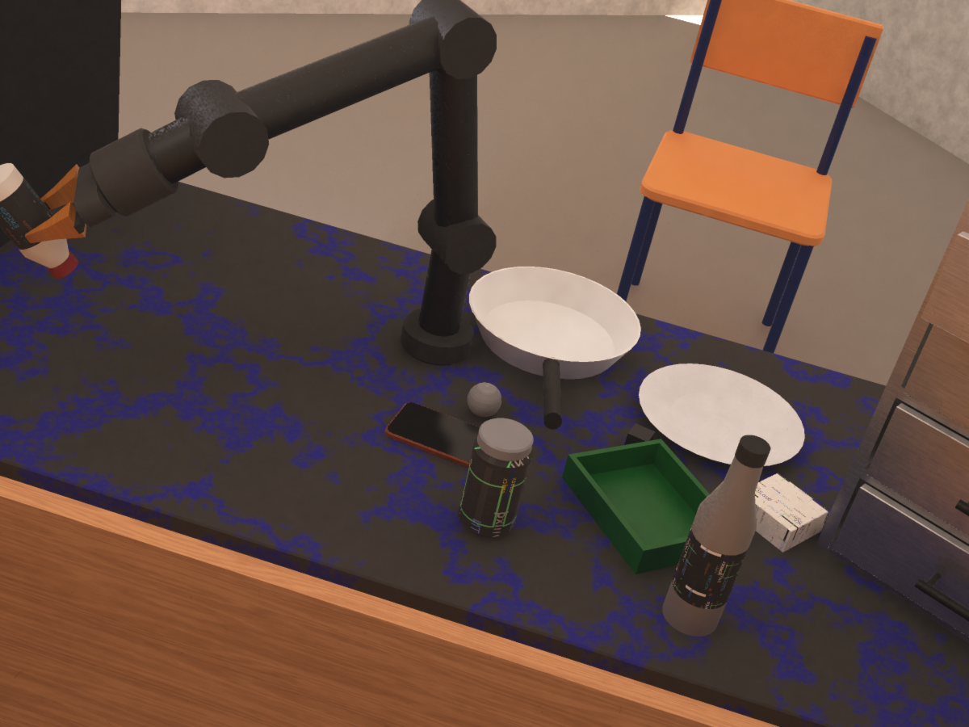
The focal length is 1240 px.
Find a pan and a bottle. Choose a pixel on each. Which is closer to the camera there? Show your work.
Pan: at (552, 326), depth ≈ 174.3 cm
Bottle: at (27, 218), depth ≈ 124.4 cm
Depths: 124.4 < 174.3
Closer: bottle
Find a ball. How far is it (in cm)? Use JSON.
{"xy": [484, 400], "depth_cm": 151.3}
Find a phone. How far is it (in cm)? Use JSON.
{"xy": [434, 433], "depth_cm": 148.1}
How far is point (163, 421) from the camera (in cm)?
142.1
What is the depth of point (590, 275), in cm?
345.8
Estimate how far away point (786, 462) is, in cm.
158.0
